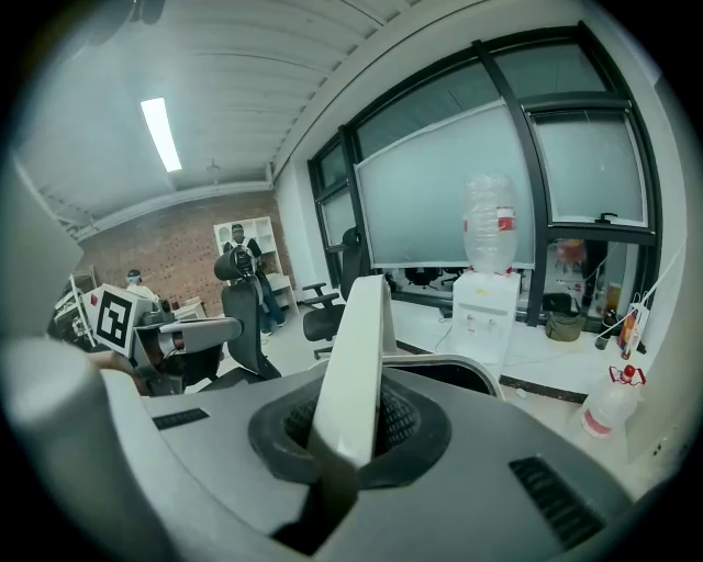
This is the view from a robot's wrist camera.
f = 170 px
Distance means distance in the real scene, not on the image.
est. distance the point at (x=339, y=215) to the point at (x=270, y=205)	1.797 m.
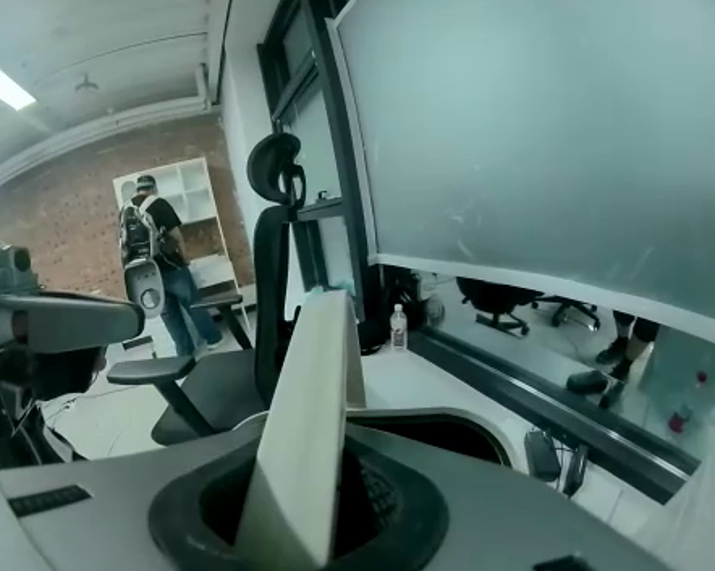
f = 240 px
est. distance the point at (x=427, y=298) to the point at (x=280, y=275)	0.860 m.
